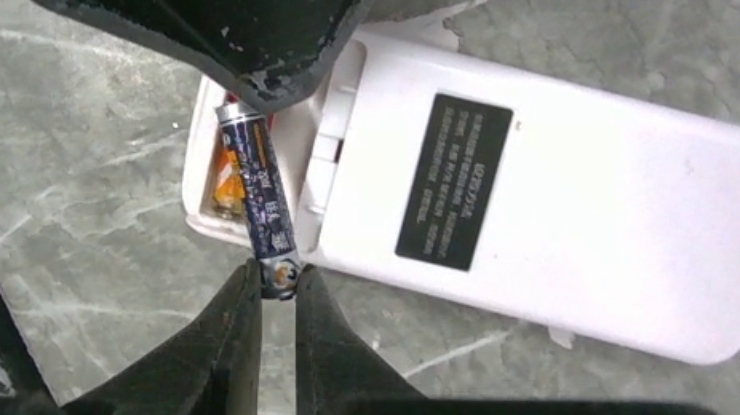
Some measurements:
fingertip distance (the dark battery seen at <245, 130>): 0.03 metres.
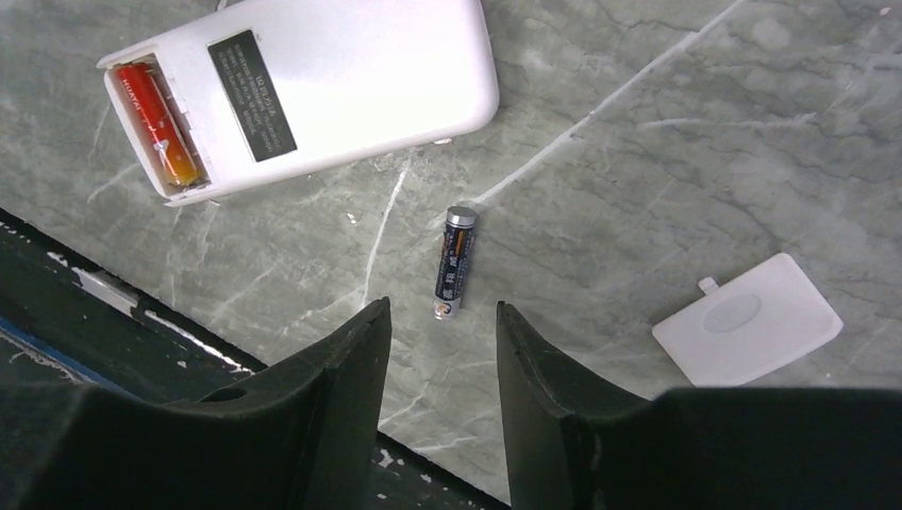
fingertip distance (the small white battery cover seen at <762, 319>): 0.10 metres.
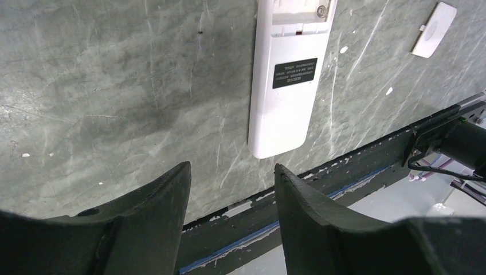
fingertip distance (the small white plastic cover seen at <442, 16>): 0.26 metres.
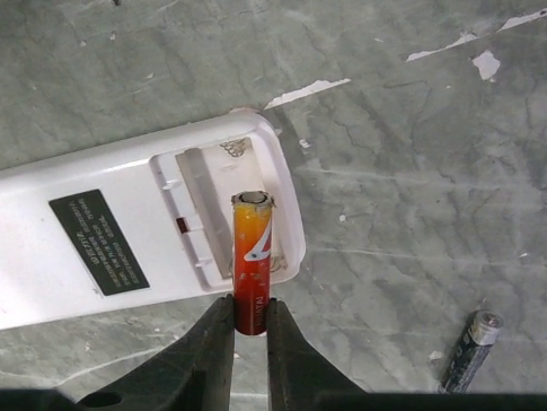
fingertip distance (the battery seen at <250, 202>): 0.04 metres.
